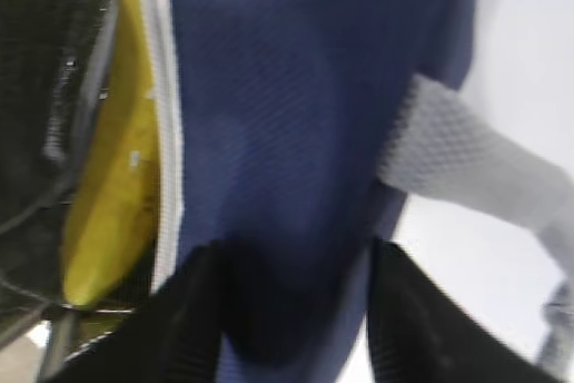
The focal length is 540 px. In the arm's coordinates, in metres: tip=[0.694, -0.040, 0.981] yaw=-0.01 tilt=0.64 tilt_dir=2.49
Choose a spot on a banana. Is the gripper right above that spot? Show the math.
Banana: pixel (117, 186)
Going straight down, the gripper lands at: (290, 280)
Gap right in the image ≈ -0.133 m
Gap up in the image ≈ 0.008 m
Image right, in the arm's axes = (cos(yaw), sin(yaw)) = (cos(-0.01), sin(-0.01)) = (1.000, -0.010)
Image up, in the arm's axes = (-sin(yaw), cos(yaw)) = (0.010, 1.000)
Move = gap right * image right + gap up * image up = -0.133 * (1.000, -0.010) + 0.008 * (0.010, 1.000) = (-0.133, 0.009) m
Goal = tip + move = (0.694, -0.040) + (-0.133, 0.009) = (0.561, -0.031) m
Distance to move = sqrt((-0.133)^2 + 0.009^2) = 0.133 m
Lined up (within 0.02 m)? 0.133 >= 0.02, so no
